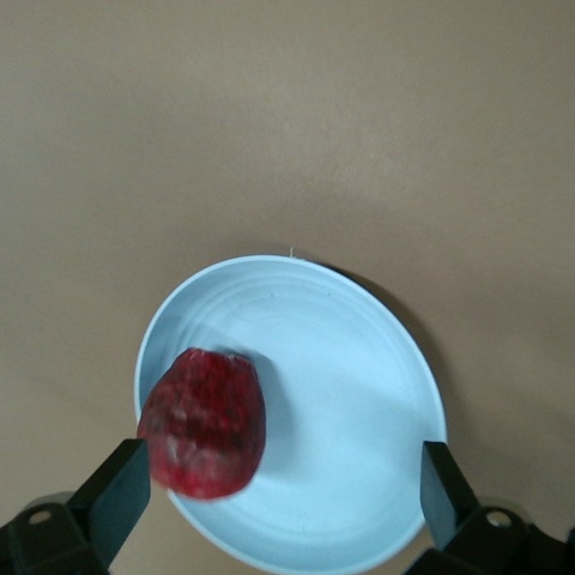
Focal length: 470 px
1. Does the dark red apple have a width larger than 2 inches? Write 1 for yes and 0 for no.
1
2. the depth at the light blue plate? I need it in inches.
About 11.2 inches
